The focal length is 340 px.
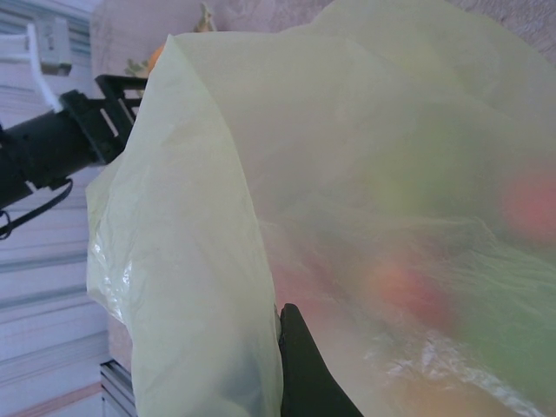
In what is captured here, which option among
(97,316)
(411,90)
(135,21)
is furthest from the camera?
(97,316)

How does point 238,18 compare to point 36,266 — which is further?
point 36,266

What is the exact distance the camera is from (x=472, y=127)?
8.23 inches

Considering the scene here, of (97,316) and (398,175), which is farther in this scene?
(97,316)

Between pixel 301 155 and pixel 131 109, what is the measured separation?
160 millimetres

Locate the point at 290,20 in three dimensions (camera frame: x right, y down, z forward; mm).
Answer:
(13, -169, 310)

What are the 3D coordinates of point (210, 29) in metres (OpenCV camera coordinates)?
(-0.070, -0.190, 0.367)

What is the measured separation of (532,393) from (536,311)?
0.046 meters

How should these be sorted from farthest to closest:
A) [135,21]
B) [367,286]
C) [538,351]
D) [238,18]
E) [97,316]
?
1. [97,316]
2. [135,21]
3. [238,18]
4. [367,286]
5. [538,351]

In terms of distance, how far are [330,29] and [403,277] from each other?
0.203m

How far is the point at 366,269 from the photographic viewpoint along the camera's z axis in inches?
10.38

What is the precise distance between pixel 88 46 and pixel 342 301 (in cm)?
76.0

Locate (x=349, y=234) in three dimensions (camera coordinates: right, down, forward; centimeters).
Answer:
(5.8, 2.3, 27.2)

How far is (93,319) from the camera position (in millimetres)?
747

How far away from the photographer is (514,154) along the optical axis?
193 millimetres

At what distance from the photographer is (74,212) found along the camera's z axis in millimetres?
718

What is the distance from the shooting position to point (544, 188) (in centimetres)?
18.4

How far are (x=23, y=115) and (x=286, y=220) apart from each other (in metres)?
0.645

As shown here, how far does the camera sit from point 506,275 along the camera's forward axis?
0.199m

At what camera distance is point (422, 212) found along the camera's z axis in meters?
0.231

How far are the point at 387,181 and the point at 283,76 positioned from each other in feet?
0.414

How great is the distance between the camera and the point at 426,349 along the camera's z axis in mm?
230
